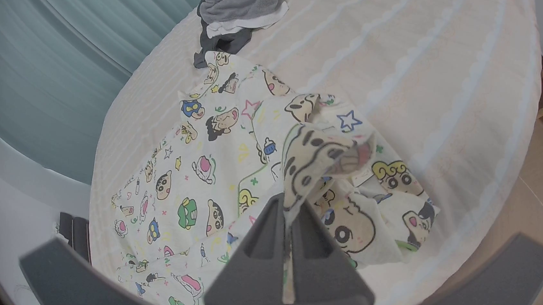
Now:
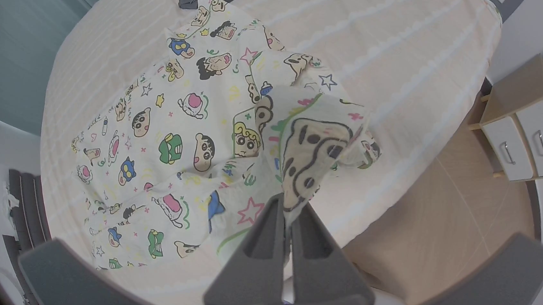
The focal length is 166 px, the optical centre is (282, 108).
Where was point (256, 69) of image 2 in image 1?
[257, 124]
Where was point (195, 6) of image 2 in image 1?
[206, 64]
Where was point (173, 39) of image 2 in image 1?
[185, 101]
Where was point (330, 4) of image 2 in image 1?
[337, 25]
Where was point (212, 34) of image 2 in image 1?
[219, 90]
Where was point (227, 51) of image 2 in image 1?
[234, 105]
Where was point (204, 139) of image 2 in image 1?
[214, 206]
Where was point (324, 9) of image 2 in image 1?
[332, 32]
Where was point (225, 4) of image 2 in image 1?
[228, 57]
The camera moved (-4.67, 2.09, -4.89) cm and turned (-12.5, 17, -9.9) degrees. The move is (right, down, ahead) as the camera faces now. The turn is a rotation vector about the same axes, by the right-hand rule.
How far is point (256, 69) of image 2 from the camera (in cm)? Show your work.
In image 1: (257, 124)
Lens distortion: small
Corrected for the turn = (257, 124) rotated by (12.5, -17, 9.9) degrees = (203, 78)
Disparity in x = 203 - 256 = -53 px
Pixels from centre = 203 - 282 = -79 px
Depth = (focal length * move right - pixels from centre * move ahead) / disparity = (166 * (-4.67) - (-79) * (-4.89)) / (-53) = (-775.22 - 386.31) / (-53) = -1161.53 / (-53) = 21.9 cm
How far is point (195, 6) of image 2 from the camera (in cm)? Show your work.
In image 1: (206, 64)
Lens distortion: too large to triangulate
Depth by eye ≈ 31.6 cm
